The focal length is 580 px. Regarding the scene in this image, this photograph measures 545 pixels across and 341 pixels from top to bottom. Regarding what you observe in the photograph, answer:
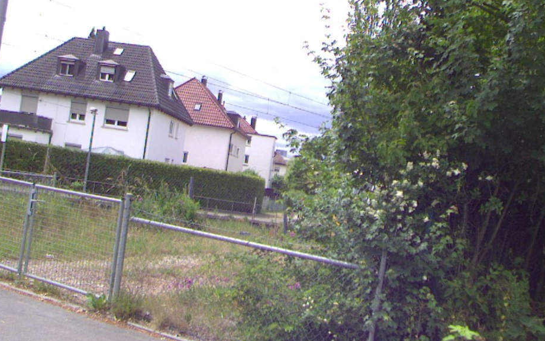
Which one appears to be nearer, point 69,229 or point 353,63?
point 353,63

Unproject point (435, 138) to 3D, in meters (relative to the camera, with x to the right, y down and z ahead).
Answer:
(1.28, -0.24, 4.65)

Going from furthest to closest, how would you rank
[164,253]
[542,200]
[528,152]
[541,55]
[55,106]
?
1. [55,106]
2. [164,253]
3. [528,152]
4. [542,200]
5. [541,55]

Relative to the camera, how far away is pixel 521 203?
500cm

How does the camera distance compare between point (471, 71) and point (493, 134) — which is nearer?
point (471, 71)

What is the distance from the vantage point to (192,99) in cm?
5693

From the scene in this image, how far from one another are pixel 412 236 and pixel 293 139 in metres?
1.34

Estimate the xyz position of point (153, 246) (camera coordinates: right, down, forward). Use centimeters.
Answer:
(-214, 132, 1045)

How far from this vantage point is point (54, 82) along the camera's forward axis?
41.4 meters

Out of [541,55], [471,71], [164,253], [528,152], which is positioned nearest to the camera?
[541,55]

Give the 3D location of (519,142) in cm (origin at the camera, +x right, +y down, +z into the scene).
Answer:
(189, -20, 452)

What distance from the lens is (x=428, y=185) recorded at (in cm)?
456

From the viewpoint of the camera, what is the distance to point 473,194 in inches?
197

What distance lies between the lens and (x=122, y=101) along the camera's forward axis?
40087 mm

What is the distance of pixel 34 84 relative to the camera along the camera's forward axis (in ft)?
135

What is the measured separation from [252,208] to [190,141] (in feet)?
68.5

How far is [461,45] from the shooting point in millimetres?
3888

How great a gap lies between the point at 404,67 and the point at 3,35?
11.3 meters

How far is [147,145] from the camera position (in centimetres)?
4032

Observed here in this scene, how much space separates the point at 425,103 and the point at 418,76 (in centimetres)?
71

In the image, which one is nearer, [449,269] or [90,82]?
[449,269]

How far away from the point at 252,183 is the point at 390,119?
30.0 meters

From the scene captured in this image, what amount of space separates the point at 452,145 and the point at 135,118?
124 ft
